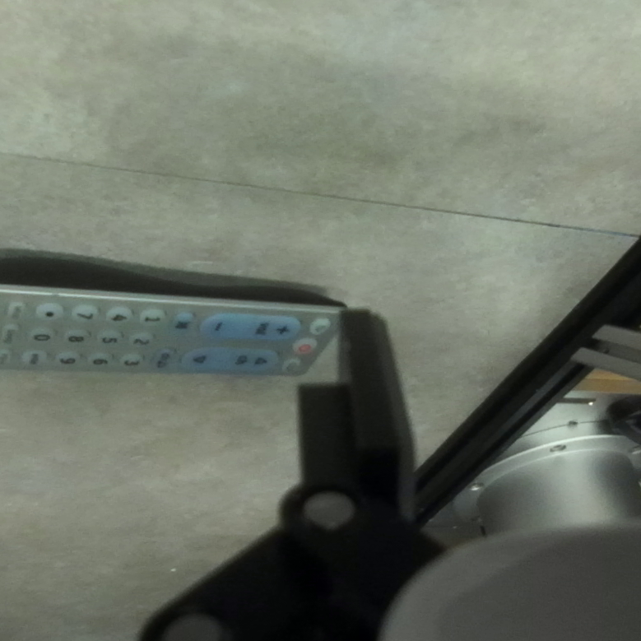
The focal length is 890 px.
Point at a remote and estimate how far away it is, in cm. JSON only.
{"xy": [37, 313], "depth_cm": 30.3}
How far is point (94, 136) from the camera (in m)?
0.28
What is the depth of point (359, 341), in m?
0.14
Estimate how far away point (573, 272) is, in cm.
38.4
